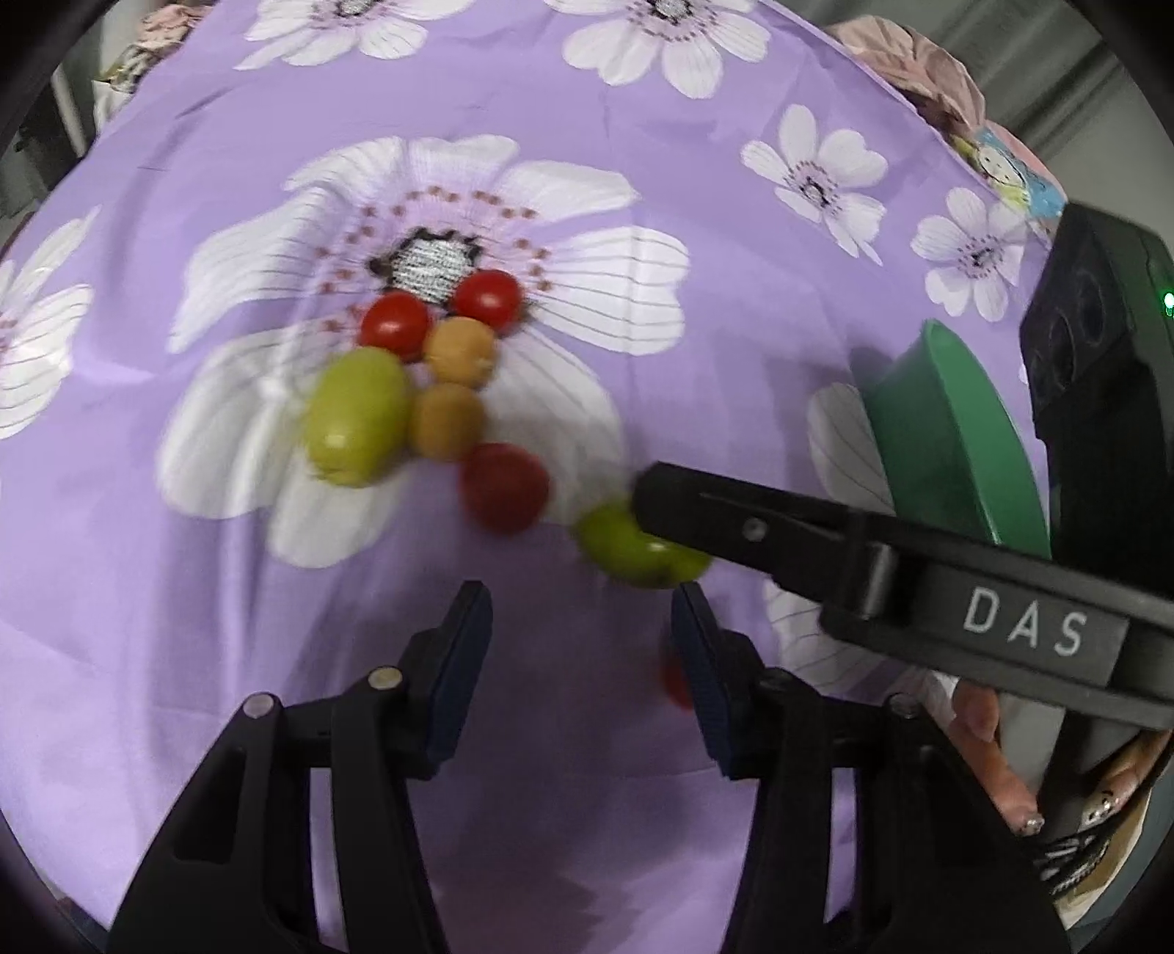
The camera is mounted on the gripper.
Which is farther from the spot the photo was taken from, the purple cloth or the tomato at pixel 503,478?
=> It's the purple cloth.
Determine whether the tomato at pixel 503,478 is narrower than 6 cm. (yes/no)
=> yes
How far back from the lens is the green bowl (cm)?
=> The depth is 14.7 cm.
